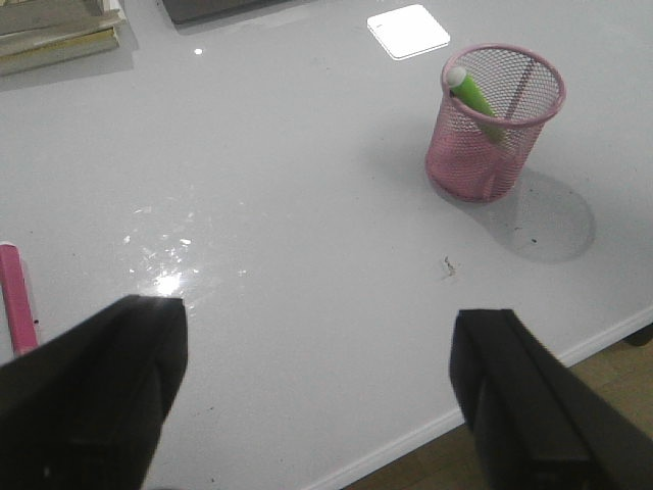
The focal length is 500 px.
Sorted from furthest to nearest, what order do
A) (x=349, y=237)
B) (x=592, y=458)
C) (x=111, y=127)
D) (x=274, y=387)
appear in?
(x=111, y=127)
(x=349, y=237)
(x=274, y=387)
(x=592, y=458)

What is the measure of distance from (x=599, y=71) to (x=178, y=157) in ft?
1.427

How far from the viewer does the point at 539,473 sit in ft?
0.229

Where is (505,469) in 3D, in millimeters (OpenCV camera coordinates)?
(28, 38, 79)

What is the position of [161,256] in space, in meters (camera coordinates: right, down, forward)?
(-0.134, 0.028, 0.404)

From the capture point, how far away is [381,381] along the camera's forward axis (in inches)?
13.70

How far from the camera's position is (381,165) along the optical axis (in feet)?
1.492

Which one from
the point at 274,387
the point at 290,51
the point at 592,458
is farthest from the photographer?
the point at 290,51

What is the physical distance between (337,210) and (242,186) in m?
0.088

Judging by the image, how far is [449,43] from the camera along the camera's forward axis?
1.807 feet

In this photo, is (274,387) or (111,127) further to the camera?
(111,127)

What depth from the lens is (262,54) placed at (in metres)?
0.543

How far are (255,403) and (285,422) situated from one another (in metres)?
0.024

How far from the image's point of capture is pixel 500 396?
8.1 cm

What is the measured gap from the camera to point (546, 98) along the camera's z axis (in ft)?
1.242

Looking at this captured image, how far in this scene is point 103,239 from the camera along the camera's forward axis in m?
0.414

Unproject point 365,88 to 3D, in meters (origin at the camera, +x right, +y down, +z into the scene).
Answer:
(0.039, -0.137, 0.512)

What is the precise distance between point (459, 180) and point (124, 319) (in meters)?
0.353

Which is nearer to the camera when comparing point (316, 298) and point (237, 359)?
point (237, 359)

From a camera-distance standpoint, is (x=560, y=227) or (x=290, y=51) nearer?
(x=560, y=227)

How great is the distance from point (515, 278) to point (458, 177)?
92 mm

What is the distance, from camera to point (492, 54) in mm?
395

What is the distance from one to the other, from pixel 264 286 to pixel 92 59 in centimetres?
33.9
